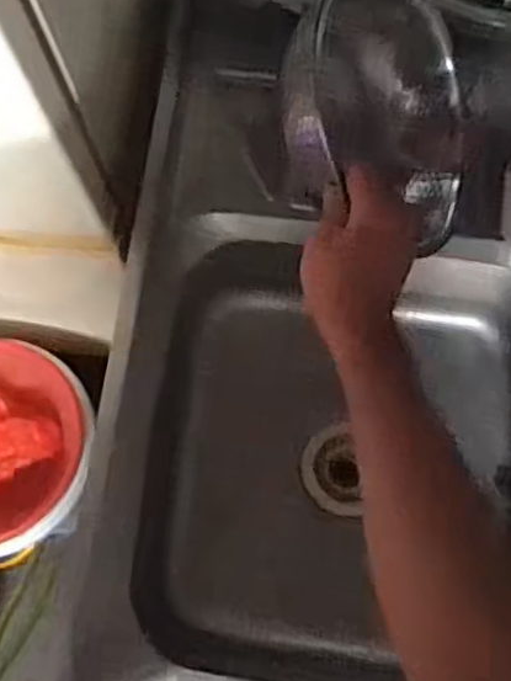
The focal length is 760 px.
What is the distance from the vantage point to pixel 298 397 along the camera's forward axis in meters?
0.918

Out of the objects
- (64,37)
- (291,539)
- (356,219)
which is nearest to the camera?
(356,219)

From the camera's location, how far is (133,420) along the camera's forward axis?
30.31 inches

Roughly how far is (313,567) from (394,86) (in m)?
0.533

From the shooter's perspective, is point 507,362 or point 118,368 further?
point 507,362

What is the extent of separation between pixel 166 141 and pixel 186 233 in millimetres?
110

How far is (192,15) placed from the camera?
835 millimetres

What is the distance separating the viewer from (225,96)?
2.787ft

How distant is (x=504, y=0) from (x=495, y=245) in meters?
0.262

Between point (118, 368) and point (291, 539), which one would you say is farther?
point (291, 539)

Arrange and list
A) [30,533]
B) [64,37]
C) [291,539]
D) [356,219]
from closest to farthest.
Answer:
[356,219] → [64,37] → [291,539] → [30,533]

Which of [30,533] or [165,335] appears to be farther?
[30,533]

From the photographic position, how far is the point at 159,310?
2.576ft

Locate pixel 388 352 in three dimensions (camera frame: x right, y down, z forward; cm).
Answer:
(9.0, 0.7, 51.7)

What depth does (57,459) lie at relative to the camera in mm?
1254

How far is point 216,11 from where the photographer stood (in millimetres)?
835

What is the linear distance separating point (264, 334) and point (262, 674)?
14.57 inches

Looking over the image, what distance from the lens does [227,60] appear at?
0.845 m

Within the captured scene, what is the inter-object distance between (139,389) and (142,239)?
0.158 metres

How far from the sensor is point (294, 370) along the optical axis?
3.013 feet

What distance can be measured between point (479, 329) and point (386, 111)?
35.1 centimetres

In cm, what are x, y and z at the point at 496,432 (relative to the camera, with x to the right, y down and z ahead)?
(28.9, 10.7, 92.2)

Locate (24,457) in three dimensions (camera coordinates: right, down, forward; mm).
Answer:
(-376, 186, 1247)
